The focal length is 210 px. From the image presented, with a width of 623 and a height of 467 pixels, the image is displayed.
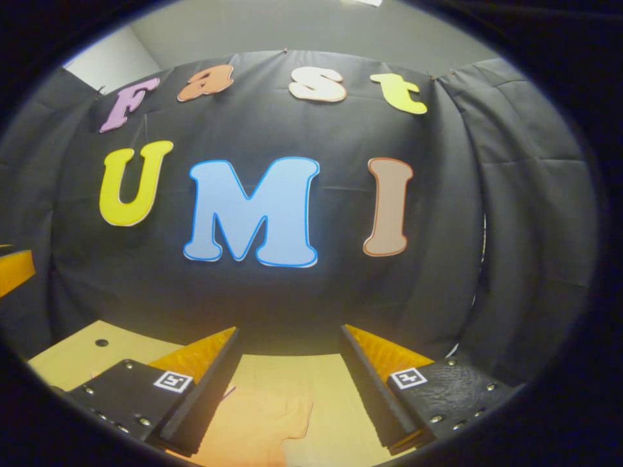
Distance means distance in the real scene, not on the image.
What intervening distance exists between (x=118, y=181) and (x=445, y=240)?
1.123 m

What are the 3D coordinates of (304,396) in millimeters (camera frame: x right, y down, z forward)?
(-3, 468, 374)

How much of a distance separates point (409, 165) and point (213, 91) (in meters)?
0.897

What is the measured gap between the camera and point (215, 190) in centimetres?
52.3

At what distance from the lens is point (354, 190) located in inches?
23.25

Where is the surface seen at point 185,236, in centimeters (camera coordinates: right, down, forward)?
(-34.0, 0.7, 49.1)

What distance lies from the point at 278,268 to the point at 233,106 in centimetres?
70.1

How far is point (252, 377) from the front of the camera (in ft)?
1.427

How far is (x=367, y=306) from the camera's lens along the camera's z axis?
58.9 centimetres

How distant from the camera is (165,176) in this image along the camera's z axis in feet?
1.652

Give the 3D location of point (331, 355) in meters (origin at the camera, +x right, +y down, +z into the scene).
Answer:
(0.081, 0.464, 0.589)

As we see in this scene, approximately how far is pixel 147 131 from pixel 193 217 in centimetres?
47.8

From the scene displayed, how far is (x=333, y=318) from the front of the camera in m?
0.572

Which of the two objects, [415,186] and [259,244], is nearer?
[259,244]

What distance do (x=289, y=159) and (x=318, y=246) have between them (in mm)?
303

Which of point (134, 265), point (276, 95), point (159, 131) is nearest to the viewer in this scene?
point (134, 265)

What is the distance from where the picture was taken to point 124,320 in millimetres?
449

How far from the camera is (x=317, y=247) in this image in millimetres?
542

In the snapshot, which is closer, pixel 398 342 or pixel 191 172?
pixel 191 172

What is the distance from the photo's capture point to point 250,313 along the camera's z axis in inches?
20.73

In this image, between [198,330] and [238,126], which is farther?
[238,126]

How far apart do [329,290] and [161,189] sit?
0.601m

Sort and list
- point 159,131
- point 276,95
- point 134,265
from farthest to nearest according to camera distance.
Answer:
point 276,95, point 159,131, point 134,265
